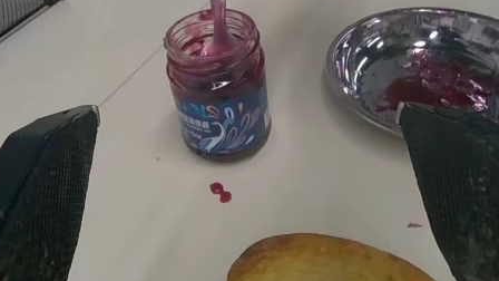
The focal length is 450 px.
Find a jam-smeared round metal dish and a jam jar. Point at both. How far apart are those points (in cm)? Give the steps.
Jam-smeared round metal dish: pixel (444, 58), depth ≈ 30.6 cm
Jam jar: pixel (219, 94), depth ≈ 23.5 cm
Gap in the image plane ≈ 15.9 cm
Depth gap = 30.6 − 23.5 = 7.1 cm
Distance = √(gap in the image plane² + depth gap²) = √(15.9² + 7.1²) = 17.4 cm
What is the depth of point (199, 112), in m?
0.244
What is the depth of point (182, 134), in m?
0.286
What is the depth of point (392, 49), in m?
0.318
